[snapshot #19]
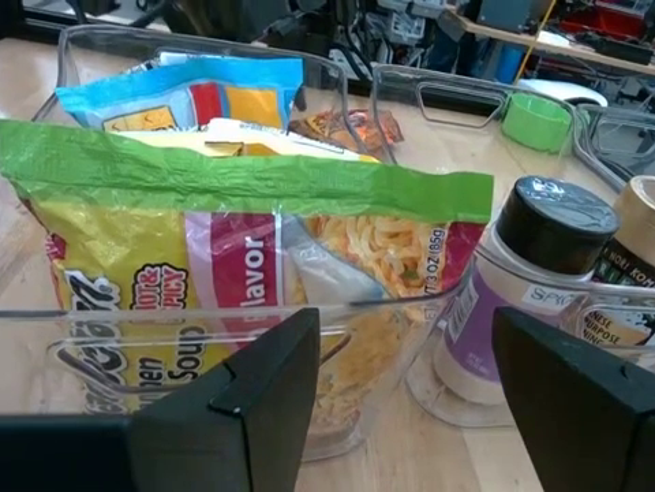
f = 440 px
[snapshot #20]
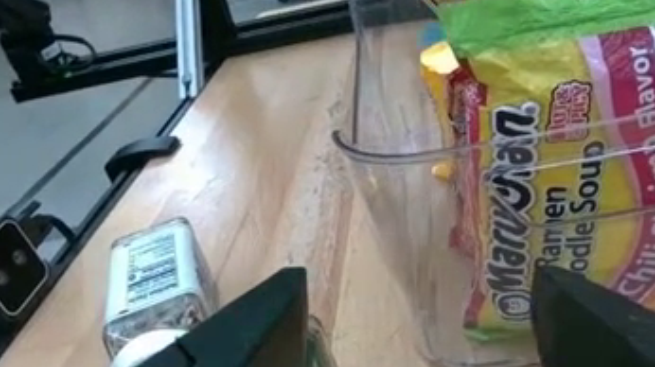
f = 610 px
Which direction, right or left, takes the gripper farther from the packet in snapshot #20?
left

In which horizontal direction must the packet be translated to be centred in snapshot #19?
right

